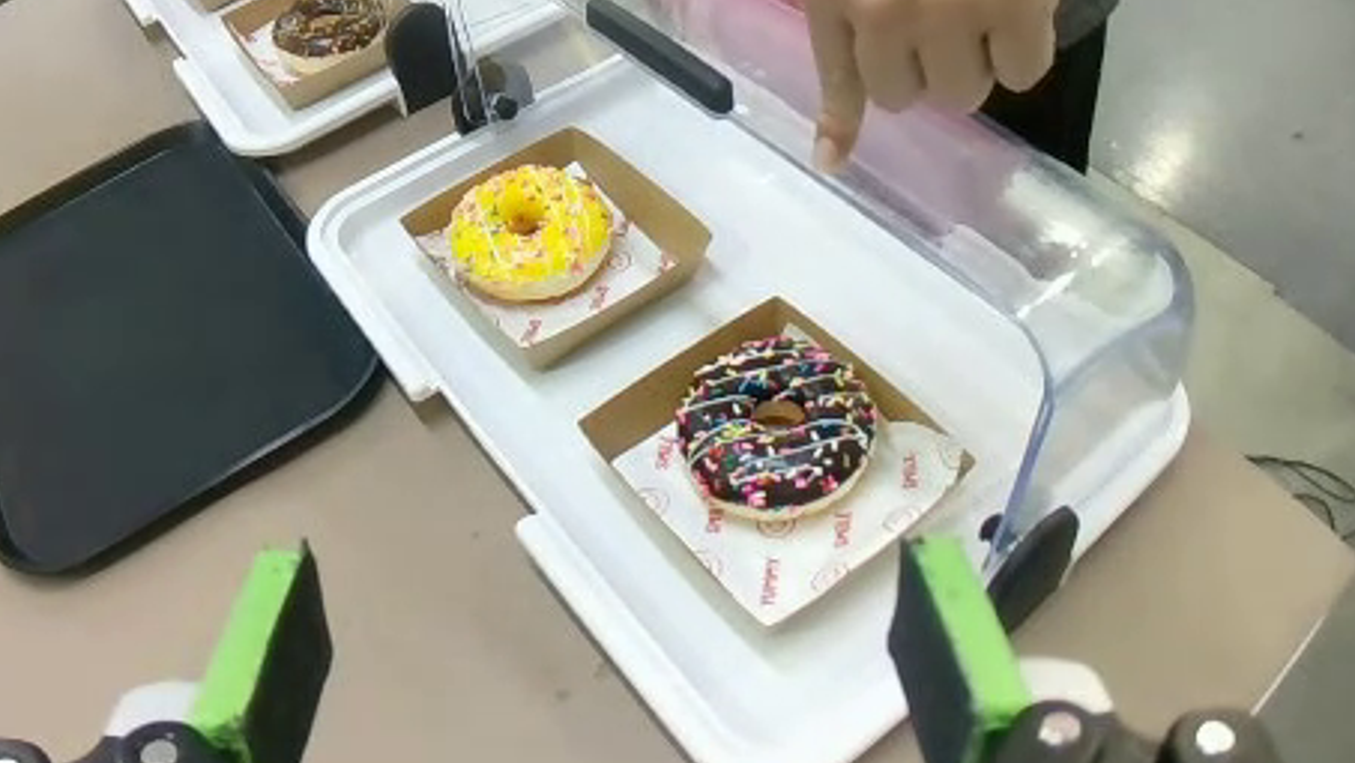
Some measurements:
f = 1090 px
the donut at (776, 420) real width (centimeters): 9.1
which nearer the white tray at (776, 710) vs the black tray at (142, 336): white tray
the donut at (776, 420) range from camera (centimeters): 48.8
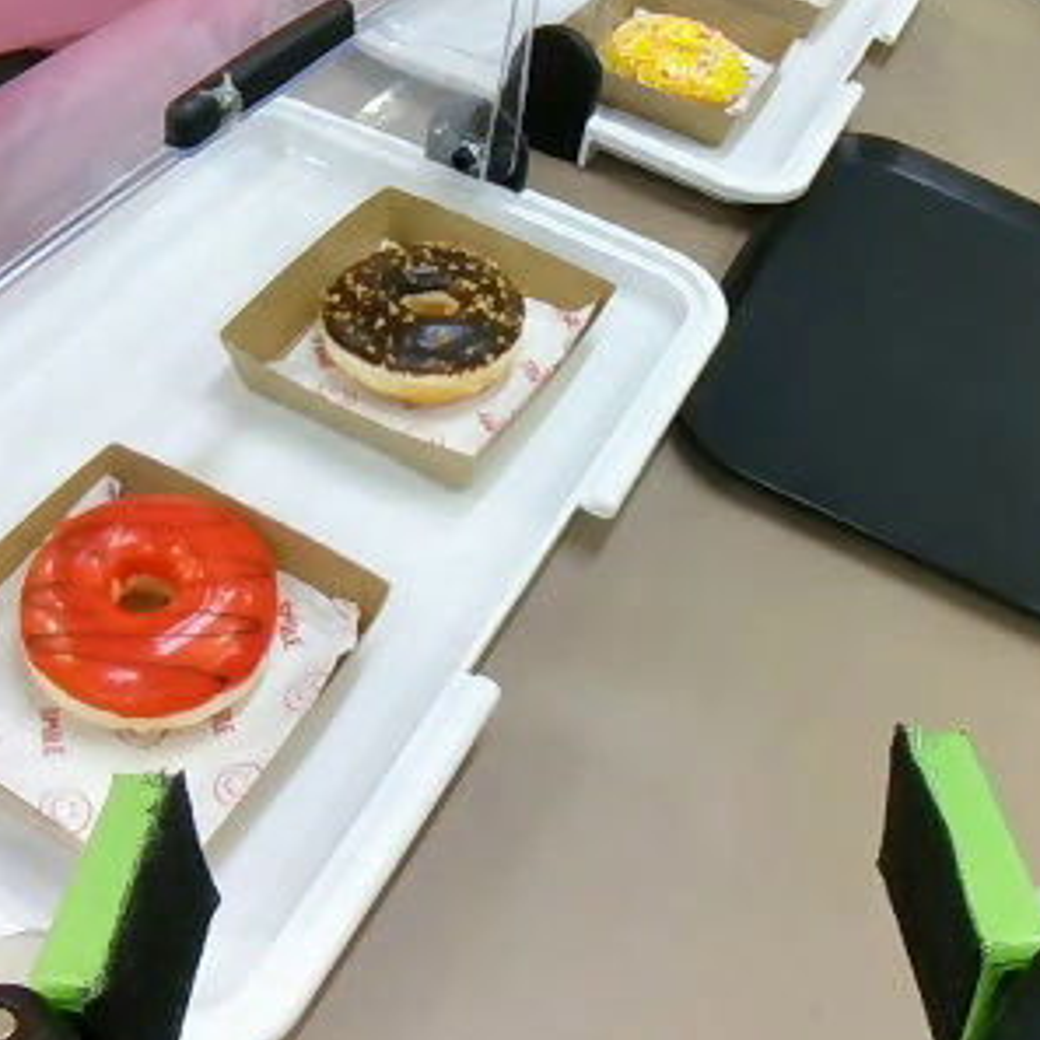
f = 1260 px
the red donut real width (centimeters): 8.9
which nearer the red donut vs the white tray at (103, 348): red donut
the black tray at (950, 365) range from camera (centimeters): 63.4
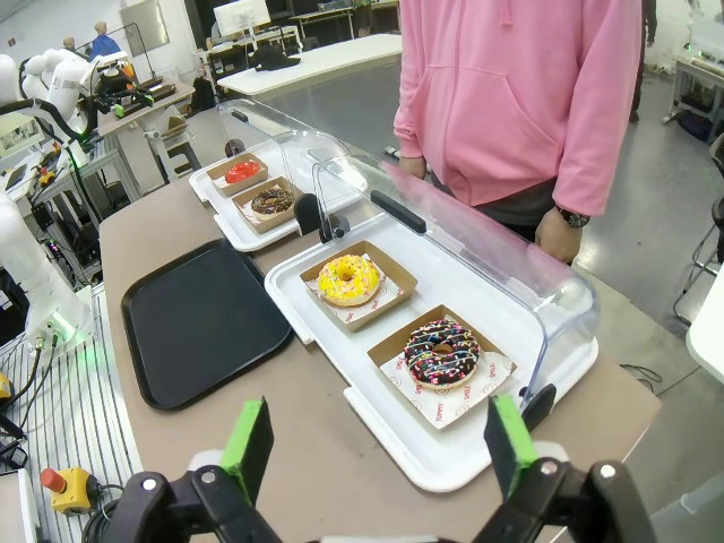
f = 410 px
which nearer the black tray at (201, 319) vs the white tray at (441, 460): white tray
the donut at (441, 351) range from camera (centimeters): 48.5
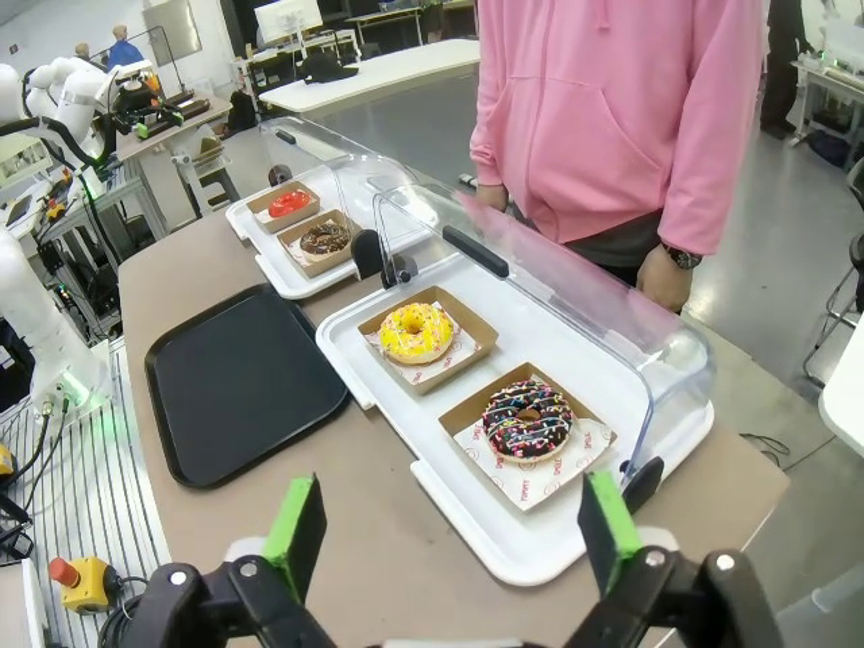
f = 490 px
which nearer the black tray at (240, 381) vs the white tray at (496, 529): white tray
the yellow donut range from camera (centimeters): 63.2
